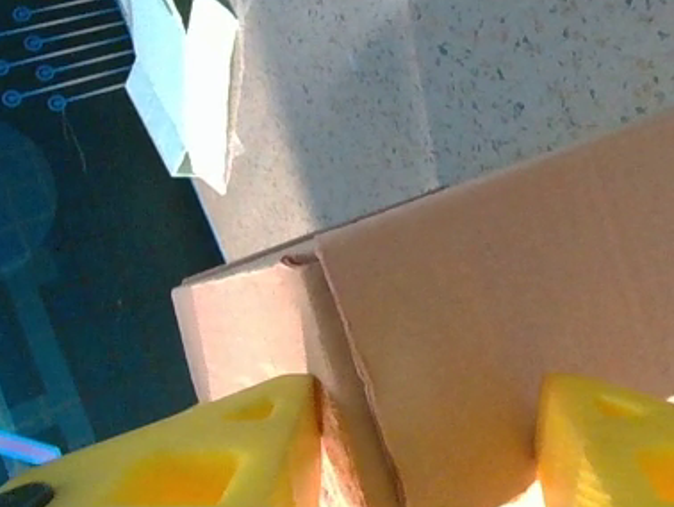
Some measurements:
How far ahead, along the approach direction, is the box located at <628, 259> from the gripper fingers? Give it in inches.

0.8 in.

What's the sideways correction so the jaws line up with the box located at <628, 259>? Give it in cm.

Right by 3.0 cm.

